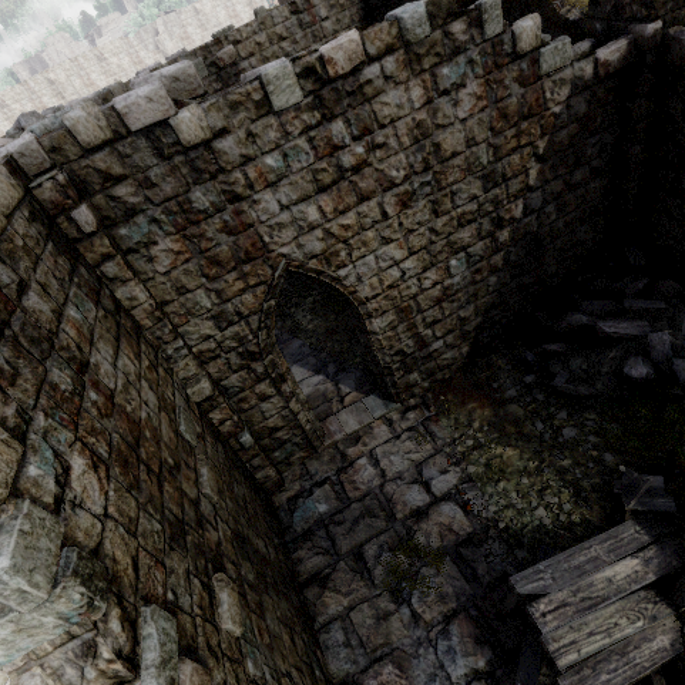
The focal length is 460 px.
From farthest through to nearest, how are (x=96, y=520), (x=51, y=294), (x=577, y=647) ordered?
(x=577, y=647) > (x=51, y=294) > (x=96, y=520)

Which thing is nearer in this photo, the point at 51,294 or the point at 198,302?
the point at 51,294

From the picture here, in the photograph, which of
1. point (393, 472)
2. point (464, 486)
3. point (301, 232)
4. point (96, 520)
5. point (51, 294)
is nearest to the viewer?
point (96, 520)

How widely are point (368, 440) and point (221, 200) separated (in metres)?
5.46

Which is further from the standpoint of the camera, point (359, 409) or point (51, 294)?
point (359, 409)

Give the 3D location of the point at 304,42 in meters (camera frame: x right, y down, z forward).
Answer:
(-1.11, -9.05, 14.13)

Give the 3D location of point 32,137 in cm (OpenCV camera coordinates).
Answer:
(-354, -234, 547)

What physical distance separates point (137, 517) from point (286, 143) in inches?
195

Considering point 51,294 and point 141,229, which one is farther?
point 141,229

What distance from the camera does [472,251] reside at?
833 centimetres

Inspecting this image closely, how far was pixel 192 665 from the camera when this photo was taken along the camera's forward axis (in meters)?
3.55

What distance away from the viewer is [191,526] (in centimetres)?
502

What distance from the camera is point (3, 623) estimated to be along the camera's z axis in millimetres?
2797

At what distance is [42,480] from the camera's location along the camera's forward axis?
3217 mm

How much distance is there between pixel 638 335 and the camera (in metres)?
7.96

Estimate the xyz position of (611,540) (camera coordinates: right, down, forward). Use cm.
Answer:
(373, 274, 605)

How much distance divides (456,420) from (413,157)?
4976mm

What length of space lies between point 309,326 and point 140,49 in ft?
146

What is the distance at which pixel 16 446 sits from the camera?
122 inches

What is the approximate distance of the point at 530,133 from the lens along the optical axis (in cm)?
746

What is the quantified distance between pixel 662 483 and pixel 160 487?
6717 millimetres

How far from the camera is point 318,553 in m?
7.98

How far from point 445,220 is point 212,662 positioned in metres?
6.86
